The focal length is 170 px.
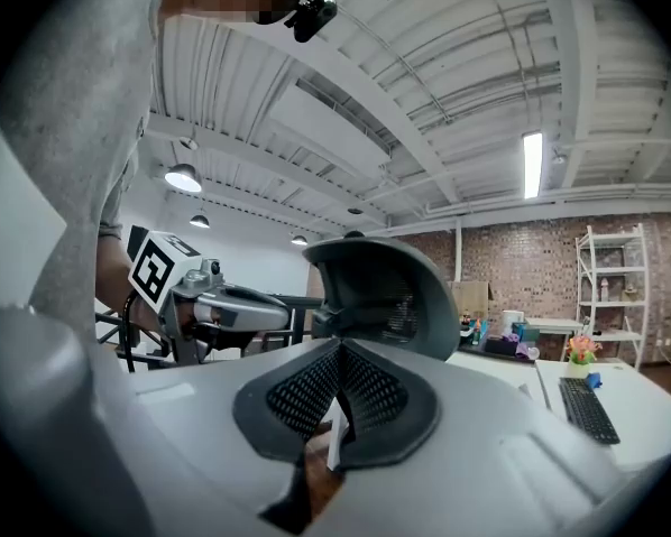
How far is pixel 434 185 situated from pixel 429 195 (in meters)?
0.339

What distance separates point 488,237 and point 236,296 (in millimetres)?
3448

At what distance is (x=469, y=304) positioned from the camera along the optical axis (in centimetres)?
107.3

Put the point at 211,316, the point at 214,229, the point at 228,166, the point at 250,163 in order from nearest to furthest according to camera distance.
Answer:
1. the point at 211,316
2. the point at 250,163
3. the point at 228,166
4. the point at 214,229

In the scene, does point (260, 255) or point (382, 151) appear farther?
point (260, 255)

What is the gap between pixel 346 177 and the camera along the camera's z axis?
277.8cm

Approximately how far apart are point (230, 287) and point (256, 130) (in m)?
2.613

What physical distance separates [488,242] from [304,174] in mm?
3373

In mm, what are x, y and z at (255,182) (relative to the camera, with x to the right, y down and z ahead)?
(-1731, -1820, 3199)

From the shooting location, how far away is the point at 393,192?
2.320 m

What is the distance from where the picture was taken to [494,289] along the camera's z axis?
6.979ft

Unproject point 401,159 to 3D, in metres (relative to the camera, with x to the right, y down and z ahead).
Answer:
(0.935, -1.559, 2.065)

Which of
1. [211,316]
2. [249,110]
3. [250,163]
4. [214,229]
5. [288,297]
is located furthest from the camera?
[214,229]

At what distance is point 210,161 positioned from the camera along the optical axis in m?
2.433

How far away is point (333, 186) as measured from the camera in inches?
119.41

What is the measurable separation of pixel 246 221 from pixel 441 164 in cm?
538.8

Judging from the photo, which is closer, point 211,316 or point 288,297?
point 211,316

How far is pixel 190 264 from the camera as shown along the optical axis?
0.170m

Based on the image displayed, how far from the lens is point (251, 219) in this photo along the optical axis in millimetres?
5148

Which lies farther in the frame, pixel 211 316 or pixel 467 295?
pixel 467 295

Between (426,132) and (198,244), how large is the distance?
580.0 centimetres

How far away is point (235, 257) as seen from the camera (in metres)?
4.900

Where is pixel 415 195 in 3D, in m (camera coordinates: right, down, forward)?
(1.495, -1.355, 2.814)
